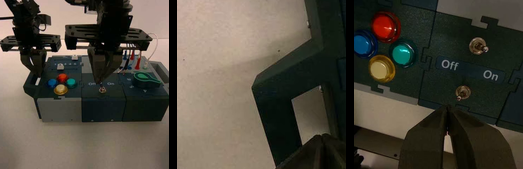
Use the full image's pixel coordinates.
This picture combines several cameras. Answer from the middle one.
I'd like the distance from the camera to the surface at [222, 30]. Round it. around 20 cm
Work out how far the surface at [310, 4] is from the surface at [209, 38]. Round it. around 11 cm
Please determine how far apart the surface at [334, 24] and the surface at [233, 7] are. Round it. around 11 cm
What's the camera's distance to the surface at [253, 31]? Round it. around 19 cm
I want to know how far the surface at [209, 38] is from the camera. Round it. around 20 cm
